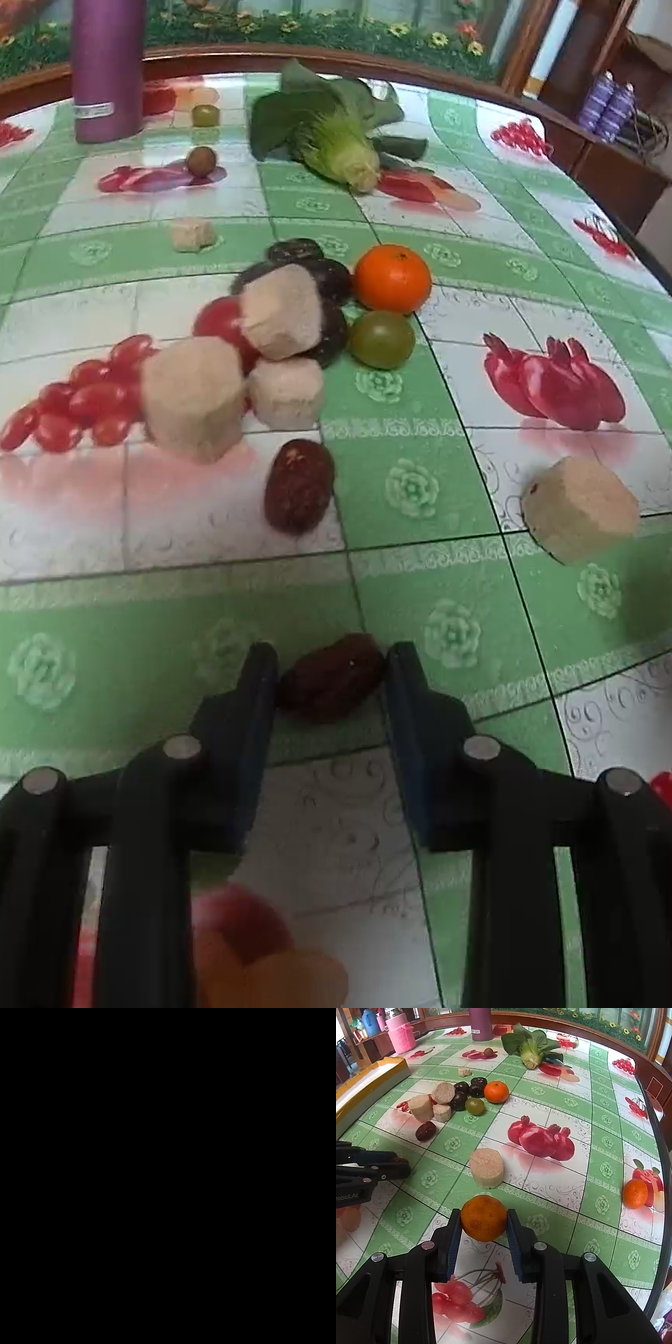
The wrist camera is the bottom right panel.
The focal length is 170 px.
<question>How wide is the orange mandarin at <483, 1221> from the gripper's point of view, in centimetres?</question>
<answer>The physical width of the orange mandarin at <483, 1221> comes out to 2.9 cm.</answer>
